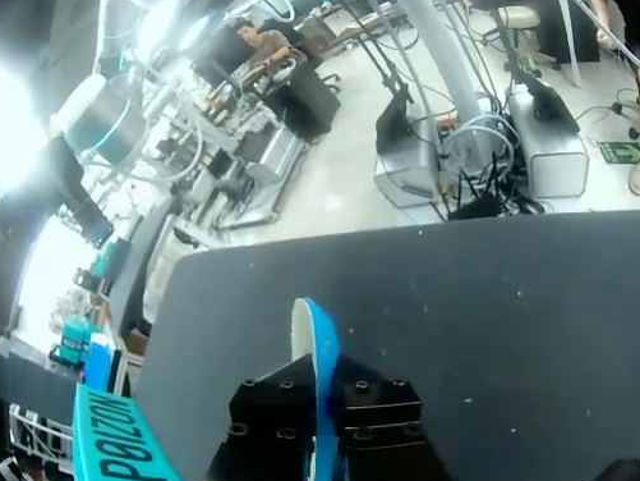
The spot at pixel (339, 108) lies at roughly 220 cm from the camera.
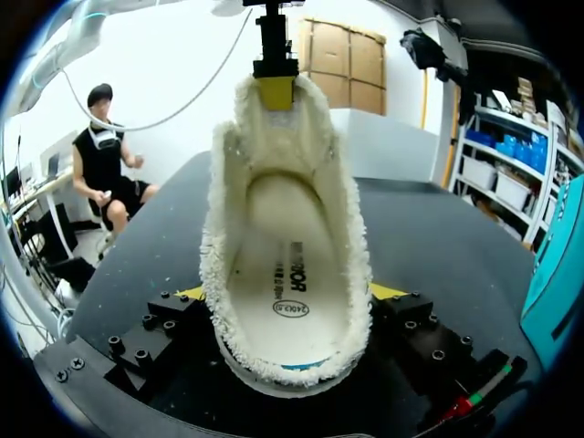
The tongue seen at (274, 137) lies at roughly 13 cm from the camera.
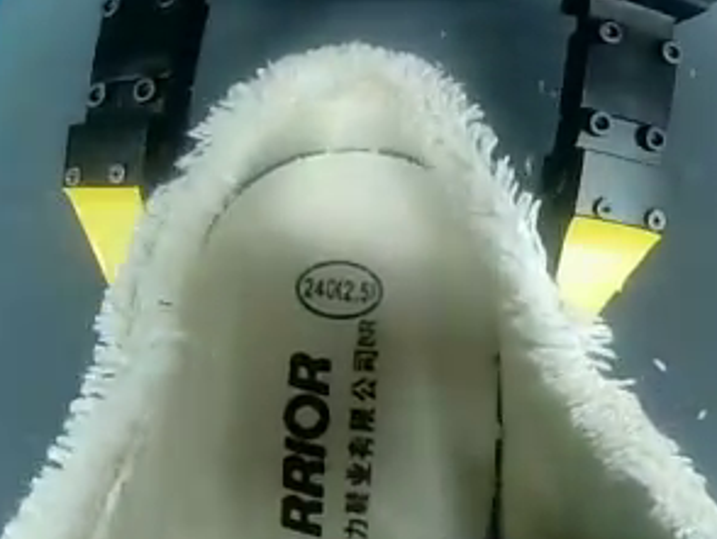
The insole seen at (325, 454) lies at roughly 10 cm from the camera.
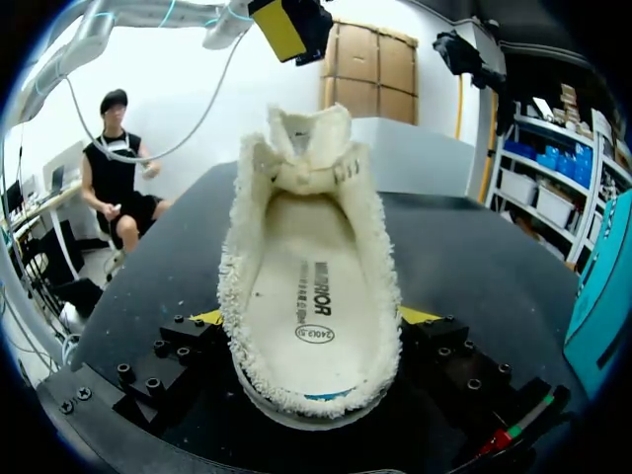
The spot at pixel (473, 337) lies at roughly 10 cm from the camera.
